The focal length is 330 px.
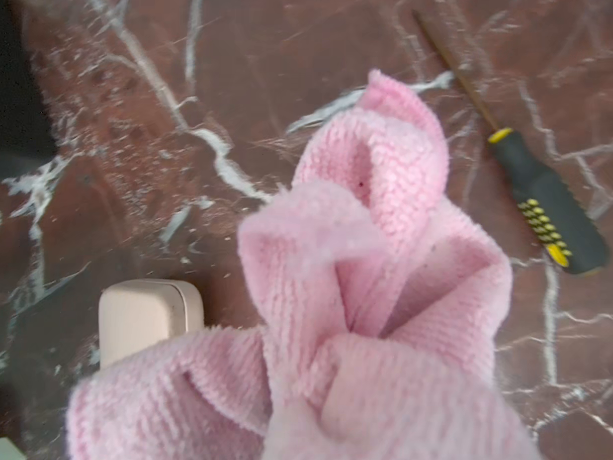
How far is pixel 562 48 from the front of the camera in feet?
0.698

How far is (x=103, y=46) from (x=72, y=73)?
3.3cm

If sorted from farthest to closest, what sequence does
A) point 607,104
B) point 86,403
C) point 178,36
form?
point 178,36 > point 607,104 > point 86,403

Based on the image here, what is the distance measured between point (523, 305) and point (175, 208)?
258mm

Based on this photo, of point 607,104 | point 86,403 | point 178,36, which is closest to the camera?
point 86,403

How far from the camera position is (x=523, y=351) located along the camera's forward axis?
0.222 metres

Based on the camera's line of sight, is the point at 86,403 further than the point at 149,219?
No

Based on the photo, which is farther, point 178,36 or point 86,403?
point 178,36

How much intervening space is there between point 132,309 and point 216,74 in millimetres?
163

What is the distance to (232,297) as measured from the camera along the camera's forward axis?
0.835ft

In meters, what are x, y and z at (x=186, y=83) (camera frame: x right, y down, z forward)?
(-0.090, -0.103, 0.256)

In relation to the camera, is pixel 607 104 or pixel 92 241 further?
pixel 92 241

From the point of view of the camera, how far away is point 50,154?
0.268 metres

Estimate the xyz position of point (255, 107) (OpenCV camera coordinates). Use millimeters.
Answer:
(-37, -85, 248)

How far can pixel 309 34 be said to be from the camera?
0.789ft

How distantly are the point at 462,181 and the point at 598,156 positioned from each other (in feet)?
0.289

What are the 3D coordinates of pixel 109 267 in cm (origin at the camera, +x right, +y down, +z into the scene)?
(-15.3, 2.7, 27.0)

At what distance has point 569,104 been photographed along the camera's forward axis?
21.3 cm

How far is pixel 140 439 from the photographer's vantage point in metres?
0.072

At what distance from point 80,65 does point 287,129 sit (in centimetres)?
17.5

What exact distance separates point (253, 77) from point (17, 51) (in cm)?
18.6

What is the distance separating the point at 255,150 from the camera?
0.817 ft

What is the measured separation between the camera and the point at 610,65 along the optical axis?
0.208 m
